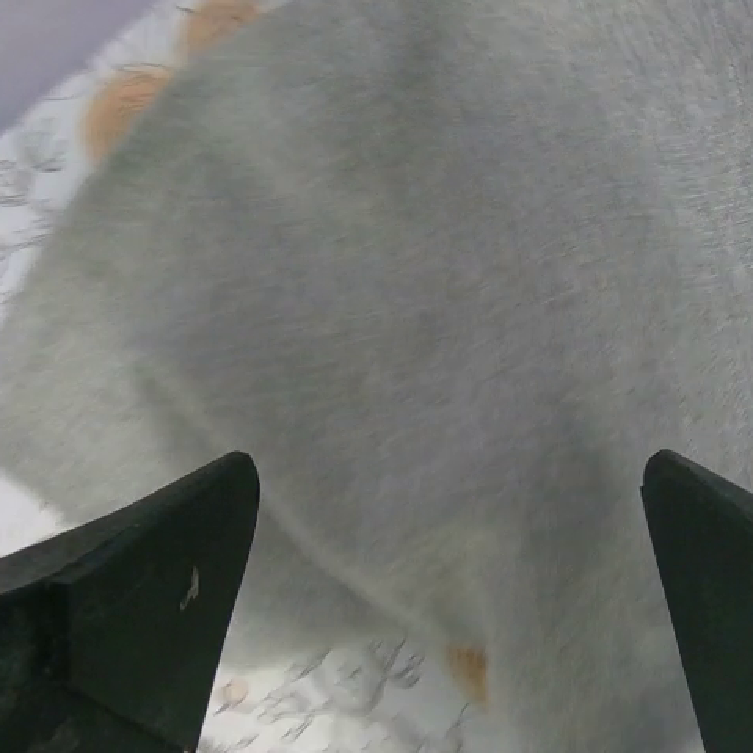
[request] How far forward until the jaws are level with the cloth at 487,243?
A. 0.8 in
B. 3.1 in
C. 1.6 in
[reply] B
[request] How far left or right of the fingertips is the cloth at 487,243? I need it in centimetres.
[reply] 1.1 cm right.
